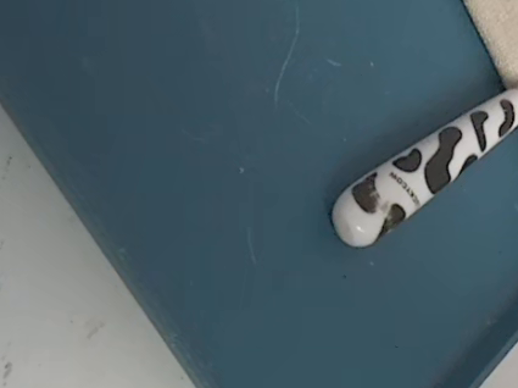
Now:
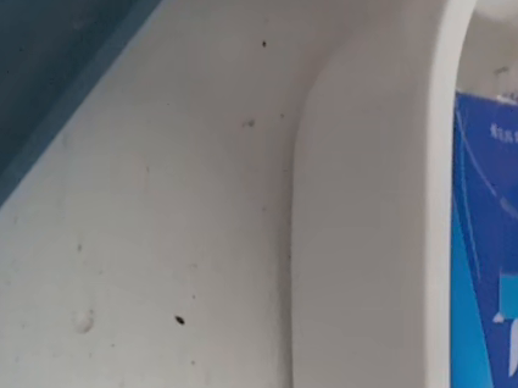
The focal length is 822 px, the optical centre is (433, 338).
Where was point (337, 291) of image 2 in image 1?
out of view
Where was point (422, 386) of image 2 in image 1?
out of view
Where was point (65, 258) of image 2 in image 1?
out of view
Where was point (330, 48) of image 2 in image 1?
out of view
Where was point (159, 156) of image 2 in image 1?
out of view
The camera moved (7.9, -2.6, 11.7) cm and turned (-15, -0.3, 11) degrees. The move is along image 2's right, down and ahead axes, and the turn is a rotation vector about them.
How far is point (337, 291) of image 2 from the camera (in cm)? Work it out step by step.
In image 1: out of view, so can't triangulate
Estimated depth ≈ 17.1 cm
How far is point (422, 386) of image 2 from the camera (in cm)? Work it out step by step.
In image 1: out of view, so can't triangulate
Estimated depth ≈ 14.5 cm
